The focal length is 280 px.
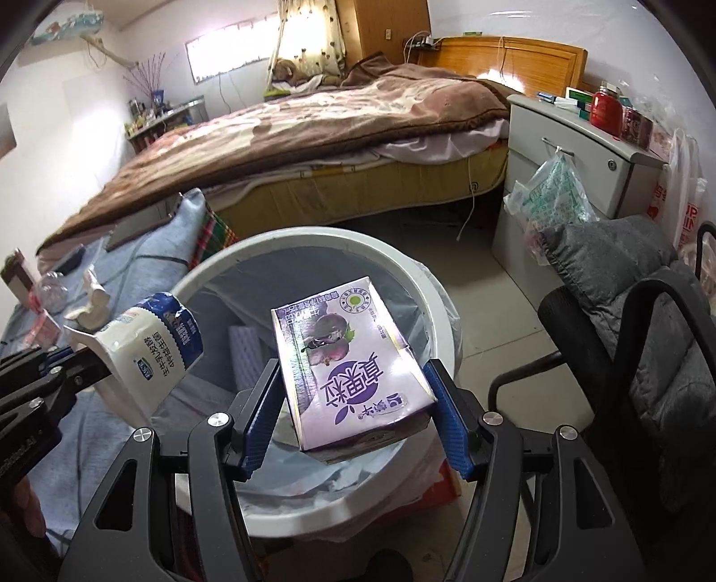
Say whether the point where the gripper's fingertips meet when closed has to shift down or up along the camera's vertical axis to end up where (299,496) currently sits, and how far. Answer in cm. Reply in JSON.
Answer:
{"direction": "down", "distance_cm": 13.1}

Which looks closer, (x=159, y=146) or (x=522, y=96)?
(x=522, y=96)

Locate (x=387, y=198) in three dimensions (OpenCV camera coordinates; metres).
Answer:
(0.100, -0.270, 0.719)

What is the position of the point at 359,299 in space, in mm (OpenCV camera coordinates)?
(4, 1, 125)

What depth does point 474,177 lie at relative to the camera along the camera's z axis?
2.272ft

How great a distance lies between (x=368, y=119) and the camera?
66.6 centimetres

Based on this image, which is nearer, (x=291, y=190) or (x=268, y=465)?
(x=268, y=465)

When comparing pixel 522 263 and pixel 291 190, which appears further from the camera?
pixel 522 263

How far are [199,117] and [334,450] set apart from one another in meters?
2.873

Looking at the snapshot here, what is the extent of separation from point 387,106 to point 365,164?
1.726 ft

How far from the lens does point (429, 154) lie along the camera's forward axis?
637 millimetres

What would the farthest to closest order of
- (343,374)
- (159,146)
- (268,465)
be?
(159,146) → (268,465) → (343,374)

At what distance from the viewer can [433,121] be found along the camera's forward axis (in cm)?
63.6

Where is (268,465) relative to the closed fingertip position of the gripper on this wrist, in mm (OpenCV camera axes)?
(-74, 114, 77)

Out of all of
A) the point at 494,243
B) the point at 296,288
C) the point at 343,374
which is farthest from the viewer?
the point at 494,243

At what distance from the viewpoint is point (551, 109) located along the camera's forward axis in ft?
1.346

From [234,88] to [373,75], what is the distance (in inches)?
57.49

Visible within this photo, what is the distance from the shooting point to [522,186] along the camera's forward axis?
1.793 feet

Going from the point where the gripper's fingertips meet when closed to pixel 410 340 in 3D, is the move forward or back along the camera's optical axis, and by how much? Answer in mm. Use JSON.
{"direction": "forward", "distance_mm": 69}

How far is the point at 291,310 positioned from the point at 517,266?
854 millimetres

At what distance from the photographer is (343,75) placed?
6.456ft

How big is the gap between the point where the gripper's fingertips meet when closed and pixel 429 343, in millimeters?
59

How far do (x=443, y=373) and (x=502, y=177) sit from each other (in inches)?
32.21

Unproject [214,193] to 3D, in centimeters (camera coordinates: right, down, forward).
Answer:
(-35.9, -27.3, 62.7)

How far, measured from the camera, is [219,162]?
63.7 centimetres

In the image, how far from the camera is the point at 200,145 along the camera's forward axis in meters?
0.943

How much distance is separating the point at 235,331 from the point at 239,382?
5.6 cm
